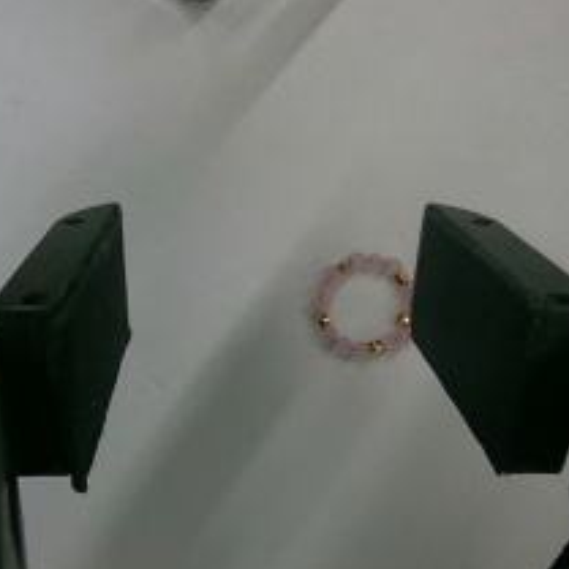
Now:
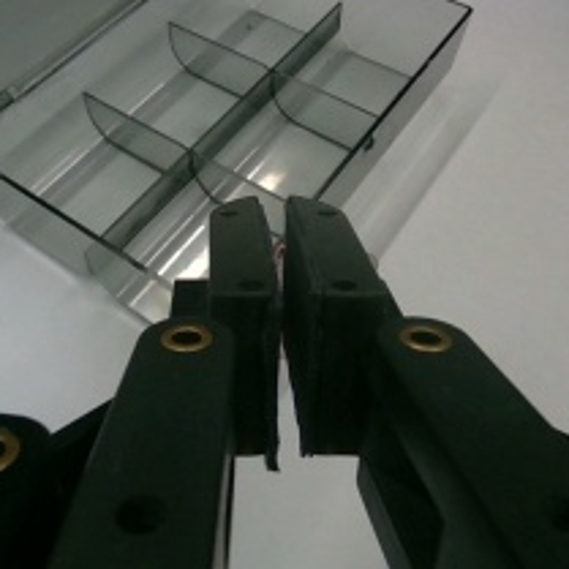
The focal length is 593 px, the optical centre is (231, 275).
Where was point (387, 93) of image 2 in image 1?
out of view
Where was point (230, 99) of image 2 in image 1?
out of view
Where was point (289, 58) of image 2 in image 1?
out of view
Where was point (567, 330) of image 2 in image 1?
out of view
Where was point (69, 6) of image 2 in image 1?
out of view
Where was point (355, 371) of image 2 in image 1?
on the gripper
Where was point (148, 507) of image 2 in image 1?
on the gripper
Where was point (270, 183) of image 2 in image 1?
out of view
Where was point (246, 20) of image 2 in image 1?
out of view
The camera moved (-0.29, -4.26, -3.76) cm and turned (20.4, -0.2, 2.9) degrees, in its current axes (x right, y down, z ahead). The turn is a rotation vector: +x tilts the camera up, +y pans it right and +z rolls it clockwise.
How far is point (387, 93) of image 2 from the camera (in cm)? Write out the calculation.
Same point in image 1: out of view, so can't triangulate
Depth ≈ 28.8 cm
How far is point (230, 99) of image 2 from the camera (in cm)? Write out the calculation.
Same point in image 1: out of view, so can't triangulate
Depth ≈ 29.0 cm
